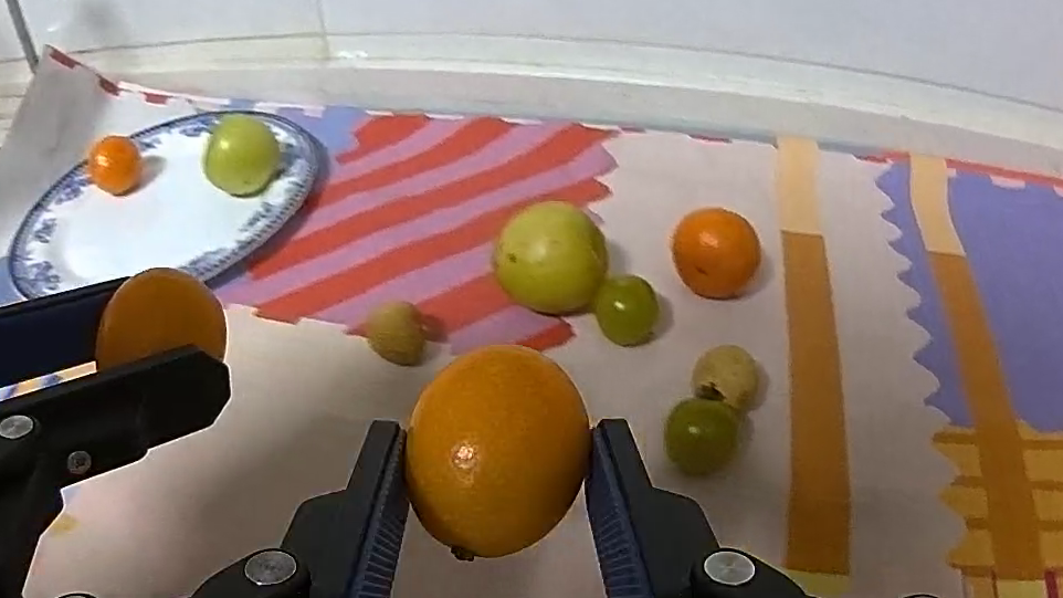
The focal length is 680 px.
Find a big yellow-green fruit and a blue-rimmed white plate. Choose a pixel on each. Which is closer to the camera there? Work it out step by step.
Big yellow-green fruit: at (553, 255), depth ≈ 28.6 cm
Blue-rimmed white plate: at (124, 241), depth ≈ 38.2 cm
Compare the depths: 28.6 < 38.2
Answer: big yellow-green fruit
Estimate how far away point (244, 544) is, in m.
0.226
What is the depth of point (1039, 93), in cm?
32.0
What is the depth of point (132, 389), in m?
0.118
